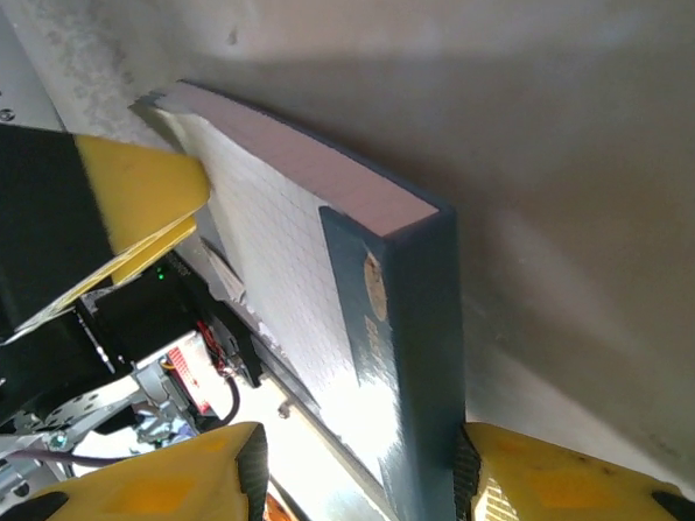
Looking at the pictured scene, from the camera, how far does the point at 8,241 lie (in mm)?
126

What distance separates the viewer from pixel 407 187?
0.253 ft

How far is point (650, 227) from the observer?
2.43 inches

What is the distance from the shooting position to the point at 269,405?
0.371m

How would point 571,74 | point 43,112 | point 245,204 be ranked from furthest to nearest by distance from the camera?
1. point 43,112
2. point 245,204
3. point 571,74

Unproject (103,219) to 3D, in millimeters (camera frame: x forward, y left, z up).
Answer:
(131, 69, 12)

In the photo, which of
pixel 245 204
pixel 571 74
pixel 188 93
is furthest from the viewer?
pixel 188 93

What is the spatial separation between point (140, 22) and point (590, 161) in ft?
0.564

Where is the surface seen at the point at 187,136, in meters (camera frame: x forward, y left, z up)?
(0.152, 0.053, 0.040)

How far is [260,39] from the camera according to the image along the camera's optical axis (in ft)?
0.375

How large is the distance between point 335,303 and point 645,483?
6.2cm

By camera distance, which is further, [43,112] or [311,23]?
[43,112]

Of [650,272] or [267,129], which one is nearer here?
[650,272]

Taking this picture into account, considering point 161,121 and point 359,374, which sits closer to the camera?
point 359,374

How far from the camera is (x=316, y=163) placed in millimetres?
93

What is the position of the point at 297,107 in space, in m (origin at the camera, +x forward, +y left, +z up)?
(0.117, 0.013, 0.039)

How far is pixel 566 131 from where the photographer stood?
0.065 metres

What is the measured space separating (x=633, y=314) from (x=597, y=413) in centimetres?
2.7

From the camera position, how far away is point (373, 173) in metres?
0.084

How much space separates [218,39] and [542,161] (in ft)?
0.335

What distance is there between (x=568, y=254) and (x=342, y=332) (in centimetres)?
5.1

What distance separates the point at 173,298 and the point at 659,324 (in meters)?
0.337

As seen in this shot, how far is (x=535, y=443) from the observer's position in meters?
0.077
